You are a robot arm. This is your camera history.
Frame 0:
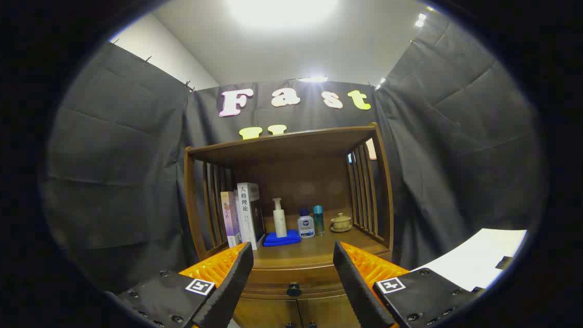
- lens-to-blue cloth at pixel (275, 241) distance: 0.536 meters
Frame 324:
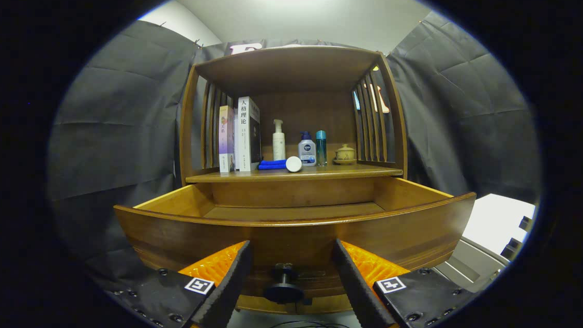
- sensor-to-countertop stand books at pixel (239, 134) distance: 0.493 meters
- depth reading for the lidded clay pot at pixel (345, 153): 0.580 meters
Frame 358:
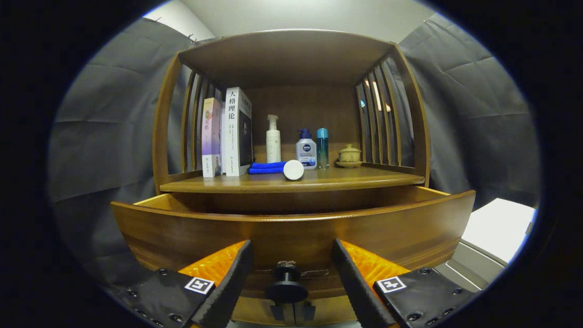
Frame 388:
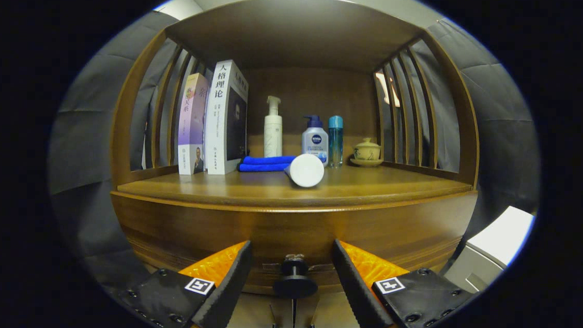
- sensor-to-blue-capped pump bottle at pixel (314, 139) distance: 0.375 meters
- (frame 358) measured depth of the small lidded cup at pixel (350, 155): 0.497 meters
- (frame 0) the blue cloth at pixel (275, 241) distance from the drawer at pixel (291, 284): 0.224 meters
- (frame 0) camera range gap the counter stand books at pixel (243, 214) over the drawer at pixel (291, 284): 0.199 meters
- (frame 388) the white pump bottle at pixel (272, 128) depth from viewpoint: 0.380 meters
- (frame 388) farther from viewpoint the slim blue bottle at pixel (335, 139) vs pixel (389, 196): The slim blue bottle at pixel (335, 139)
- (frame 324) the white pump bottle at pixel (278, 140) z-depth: 0.593 meters
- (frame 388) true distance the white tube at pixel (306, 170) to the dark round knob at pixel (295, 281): 0.121 meters
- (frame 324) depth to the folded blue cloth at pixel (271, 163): 0.533 meters
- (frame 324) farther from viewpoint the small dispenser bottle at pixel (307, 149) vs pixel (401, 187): The small dispenser bottle at pixel (307, 149)
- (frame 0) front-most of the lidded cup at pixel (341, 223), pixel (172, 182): The lidded cup at pixel (341, 223)
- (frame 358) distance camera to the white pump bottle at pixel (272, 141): 0.500 meters
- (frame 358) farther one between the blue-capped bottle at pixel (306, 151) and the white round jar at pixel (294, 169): The blue-capped bottle
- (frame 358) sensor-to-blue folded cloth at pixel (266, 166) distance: 0.441 meters
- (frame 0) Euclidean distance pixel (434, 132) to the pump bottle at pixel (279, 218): 1.162 meters
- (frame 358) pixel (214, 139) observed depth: 0.406 meters
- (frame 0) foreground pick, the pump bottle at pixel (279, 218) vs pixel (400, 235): The pump bottle at pixel (279, 218)
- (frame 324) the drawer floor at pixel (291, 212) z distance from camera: 0.434 meters
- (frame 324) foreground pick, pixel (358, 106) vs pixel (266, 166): Pixel (266, 166)
